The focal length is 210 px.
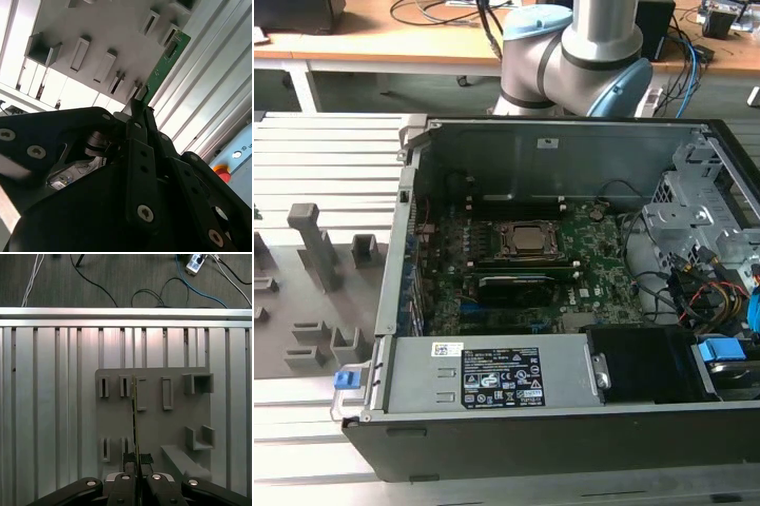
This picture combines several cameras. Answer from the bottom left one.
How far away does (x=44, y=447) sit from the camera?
1.221 feet

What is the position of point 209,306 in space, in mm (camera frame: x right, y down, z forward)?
(508, -444, 1266)

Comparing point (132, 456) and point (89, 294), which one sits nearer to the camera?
point (132, 456)

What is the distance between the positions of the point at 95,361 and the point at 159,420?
158mm

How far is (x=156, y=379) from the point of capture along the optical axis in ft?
1.242

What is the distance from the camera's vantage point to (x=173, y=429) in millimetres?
378

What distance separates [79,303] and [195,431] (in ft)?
3.612

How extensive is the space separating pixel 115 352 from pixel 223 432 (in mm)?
251

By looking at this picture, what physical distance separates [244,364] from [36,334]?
395mm

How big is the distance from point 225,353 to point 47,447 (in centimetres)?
37.5

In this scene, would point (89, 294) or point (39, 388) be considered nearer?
point (39, 388)

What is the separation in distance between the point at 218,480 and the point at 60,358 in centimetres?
37.1

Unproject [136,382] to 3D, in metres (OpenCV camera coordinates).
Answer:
(0.018, 0.005, 0.367)

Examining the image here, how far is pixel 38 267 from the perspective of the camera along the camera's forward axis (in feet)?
4.007

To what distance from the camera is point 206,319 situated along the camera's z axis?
399 mm

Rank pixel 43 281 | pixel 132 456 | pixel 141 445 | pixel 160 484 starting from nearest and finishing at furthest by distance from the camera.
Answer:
pixel 160 484
pixel 132 456
pixel 141 445
pixel 43 281

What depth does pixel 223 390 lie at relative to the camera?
392 mm

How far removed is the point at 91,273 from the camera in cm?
123.0

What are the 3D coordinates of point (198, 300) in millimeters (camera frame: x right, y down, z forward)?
(439, -477, 1261)

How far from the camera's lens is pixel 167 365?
389 millimetres

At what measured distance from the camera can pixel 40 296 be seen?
1.214 meters

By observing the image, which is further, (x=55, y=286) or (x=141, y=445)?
(x=55, y=286)

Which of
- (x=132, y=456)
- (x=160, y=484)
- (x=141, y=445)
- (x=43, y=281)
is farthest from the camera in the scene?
(x=43, y=281)
